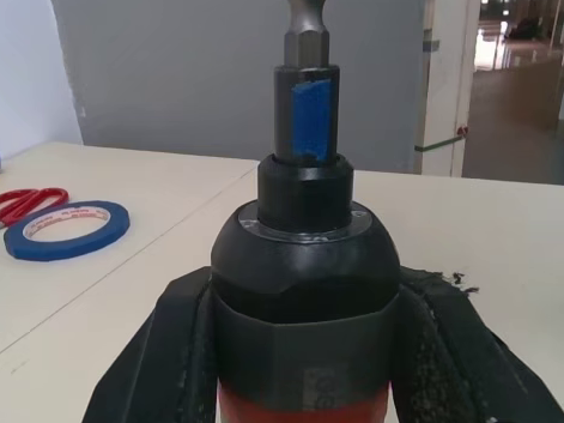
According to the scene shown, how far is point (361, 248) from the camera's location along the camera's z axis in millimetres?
74

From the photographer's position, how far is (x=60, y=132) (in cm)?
74.2

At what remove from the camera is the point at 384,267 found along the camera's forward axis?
7.6 centimetres

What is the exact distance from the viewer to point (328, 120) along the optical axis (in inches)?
2.90

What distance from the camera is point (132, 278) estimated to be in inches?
13.35

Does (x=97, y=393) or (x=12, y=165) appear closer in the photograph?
(x=97, y=393)

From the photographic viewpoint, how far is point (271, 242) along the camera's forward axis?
74 millimetres

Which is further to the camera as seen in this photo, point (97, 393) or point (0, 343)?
point (0, 343)

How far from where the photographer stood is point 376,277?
0.244ft

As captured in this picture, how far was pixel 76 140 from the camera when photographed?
0.77m

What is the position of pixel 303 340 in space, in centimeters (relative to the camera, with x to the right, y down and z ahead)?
(0.3, 2.0, 7.3)

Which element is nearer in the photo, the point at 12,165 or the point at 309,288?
the point at 309,288

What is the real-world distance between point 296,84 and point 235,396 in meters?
0.05

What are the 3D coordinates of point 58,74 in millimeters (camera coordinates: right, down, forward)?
(-346, -211, 723)

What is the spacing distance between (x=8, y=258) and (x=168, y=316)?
370 mm
